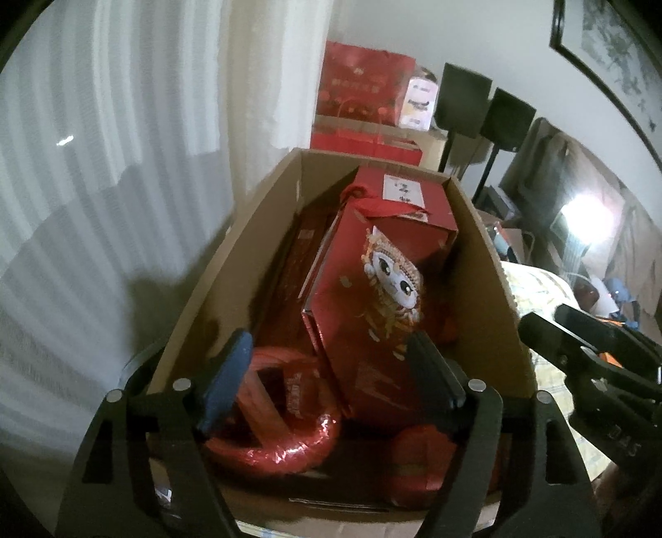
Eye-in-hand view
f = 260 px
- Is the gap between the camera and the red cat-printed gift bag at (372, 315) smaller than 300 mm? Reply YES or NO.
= YES
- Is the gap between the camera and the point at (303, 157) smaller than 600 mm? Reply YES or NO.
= YES
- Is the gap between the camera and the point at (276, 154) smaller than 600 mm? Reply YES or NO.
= YES
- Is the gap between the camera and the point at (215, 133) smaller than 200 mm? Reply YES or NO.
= NO
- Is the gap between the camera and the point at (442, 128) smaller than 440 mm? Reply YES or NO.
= NO
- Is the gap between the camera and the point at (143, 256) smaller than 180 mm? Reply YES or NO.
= NO
